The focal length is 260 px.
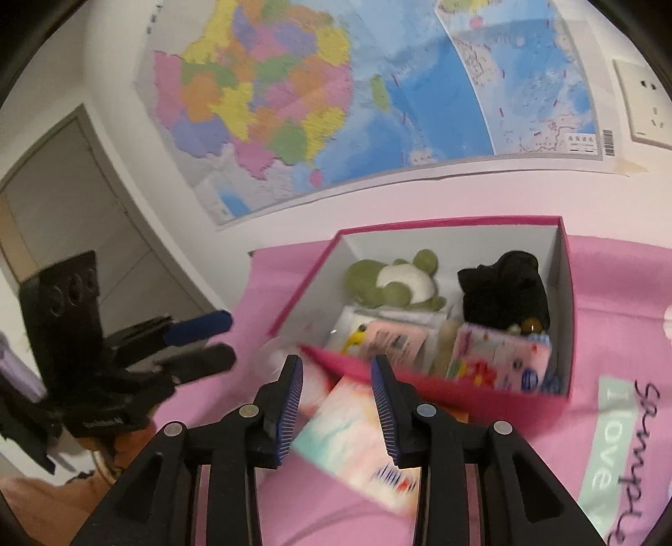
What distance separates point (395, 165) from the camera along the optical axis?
0.30 m

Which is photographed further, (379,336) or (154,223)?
(154,223)

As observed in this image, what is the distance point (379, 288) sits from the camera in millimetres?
298

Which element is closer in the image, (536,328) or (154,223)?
(536,328)

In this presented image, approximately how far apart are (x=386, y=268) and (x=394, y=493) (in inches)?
9.53

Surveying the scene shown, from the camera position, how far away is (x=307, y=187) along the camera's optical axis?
0.41 m

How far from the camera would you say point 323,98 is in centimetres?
26.8

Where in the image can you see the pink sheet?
[622,294]

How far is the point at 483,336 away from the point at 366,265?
0.19 metres

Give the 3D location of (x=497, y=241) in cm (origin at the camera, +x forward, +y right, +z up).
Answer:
(23.1, 16.8, 5.6)

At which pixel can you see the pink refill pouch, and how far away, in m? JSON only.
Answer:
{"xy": [393, 342], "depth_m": 0.254}

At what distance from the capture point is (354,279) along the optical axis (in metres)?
0.33

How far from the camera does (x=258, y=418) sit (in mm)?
74

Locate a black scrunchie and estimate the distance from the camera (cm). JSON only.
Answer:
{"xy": [504, 290], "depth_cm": 21.1}

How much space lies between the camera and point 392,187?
1.073ft

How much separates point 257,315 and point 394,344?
340mm

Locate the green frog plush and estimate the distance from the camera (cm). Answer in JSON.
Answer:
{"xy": [395, 286], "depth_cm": 26.7}

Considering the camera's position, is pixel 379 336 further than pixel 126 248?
No

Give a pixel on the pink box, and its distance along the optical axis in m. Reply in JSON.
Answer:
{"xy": [441, 387], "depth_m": 0.152}

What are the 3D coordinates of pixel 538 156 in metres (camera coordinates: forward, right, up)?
(0.179, 0.209, 0.145)

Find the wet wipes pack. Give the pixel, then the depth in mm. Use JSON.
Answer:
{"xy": [500, 357], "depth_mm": 147}

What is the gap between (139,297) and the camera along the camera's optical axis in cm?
111.1

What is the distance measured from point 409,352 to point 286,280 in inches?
14.98
